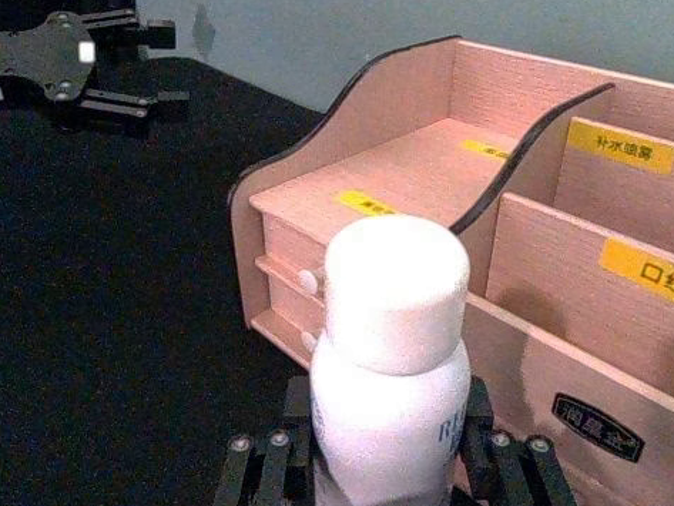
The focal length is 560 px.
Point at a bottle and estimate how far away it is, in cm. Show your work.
Position in the image: (389, 372)
Edge pixels: (311, 368), (467, 366)
Apparent size = sqrt((467 - 311)^2 + (368 - 366)^2) = 156 px
Actual size: about 3.8 cm
Depth = focal length * actual size / apparent size = 560 * 3.8 / 156 = 13.6 cm
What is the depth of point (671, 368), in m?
0.22
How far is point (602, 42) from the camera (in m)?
0.38
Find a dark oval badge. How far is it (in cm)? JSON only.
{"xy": [586, 419], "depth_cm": 18.8}
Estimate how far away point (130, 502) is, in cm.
23.5
